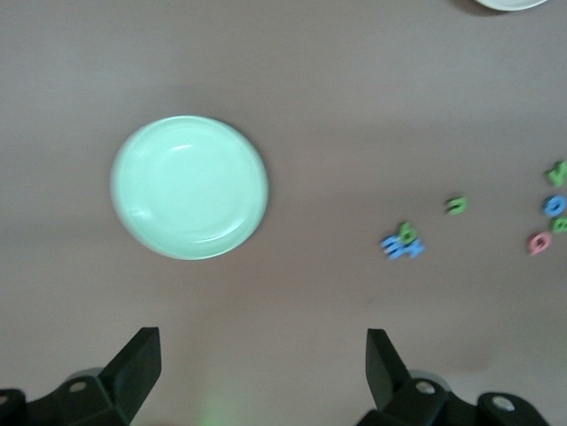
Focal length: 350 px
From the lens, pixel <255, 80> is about 465 millimeters away.
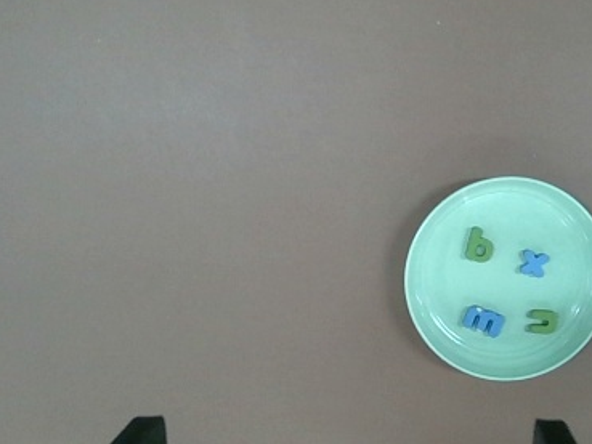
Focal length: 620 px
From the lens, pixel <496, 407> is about 617 millimeters away.
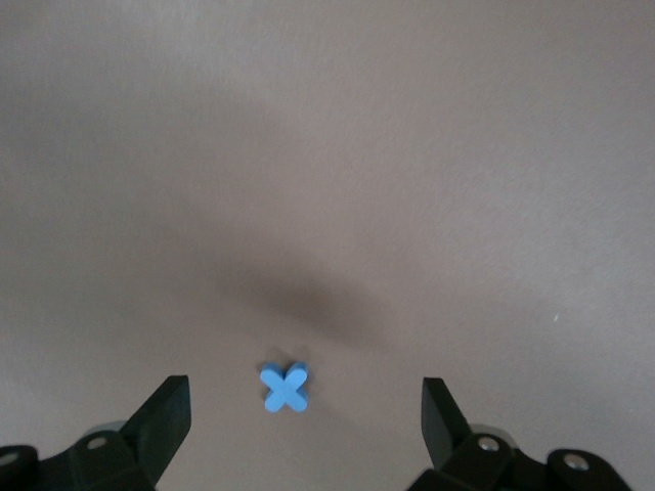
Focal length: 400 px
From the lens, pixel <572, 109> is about 181 millimeters away.
